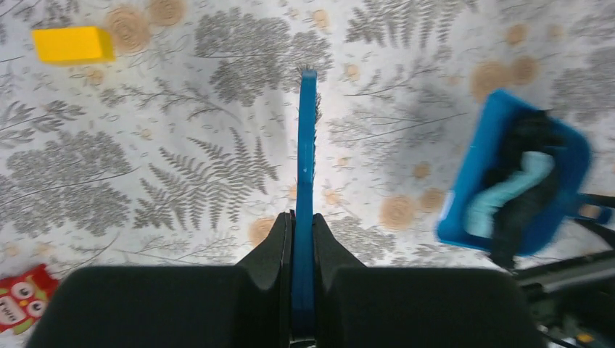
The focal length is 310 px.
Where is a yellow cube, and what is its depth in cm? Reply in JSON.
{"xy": [72, 45], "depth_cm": 25.7}
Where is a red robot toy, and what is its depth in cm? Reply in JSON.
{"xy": [22, 304], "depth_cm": 30.3}
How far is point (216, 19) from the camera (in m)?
0.290
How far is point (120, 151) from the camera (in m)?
0.303
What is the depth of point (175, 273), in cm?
3.5
